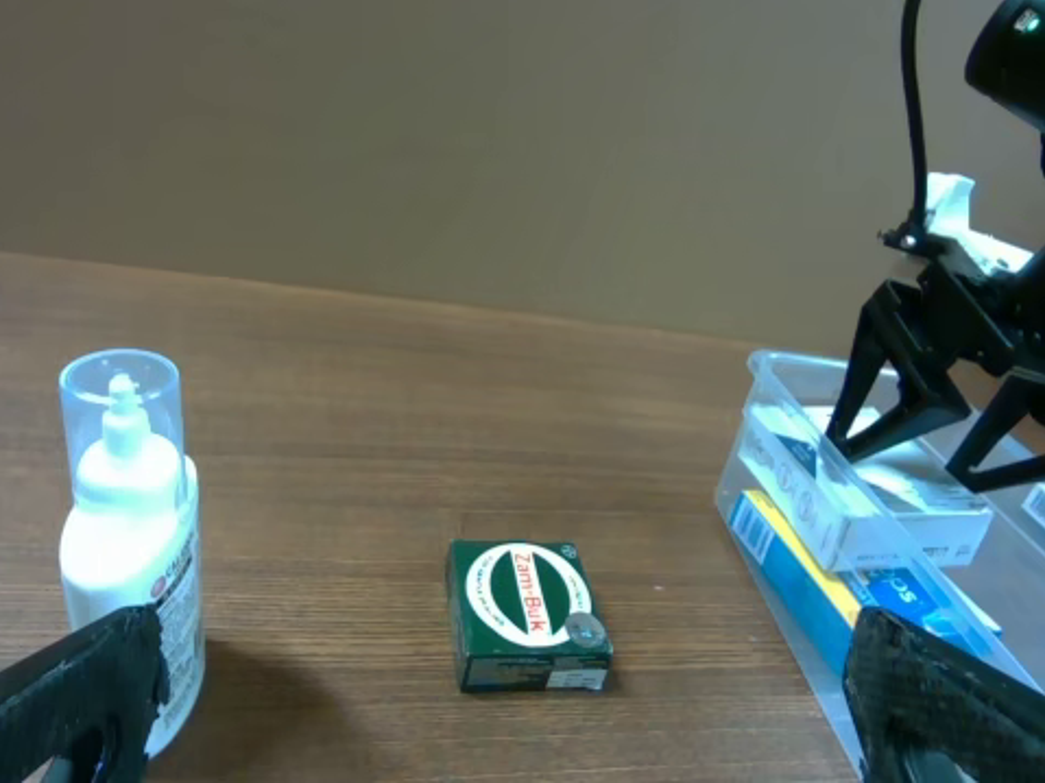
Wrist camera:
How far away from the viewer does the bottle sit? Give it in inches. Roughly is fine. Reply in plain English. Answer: Around 8 in.
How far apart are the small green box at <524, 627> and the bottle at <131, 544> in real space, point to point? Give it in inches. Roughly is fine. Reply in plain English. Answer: Roughly 6 in.
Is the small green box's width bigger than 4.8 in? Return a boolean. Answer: false
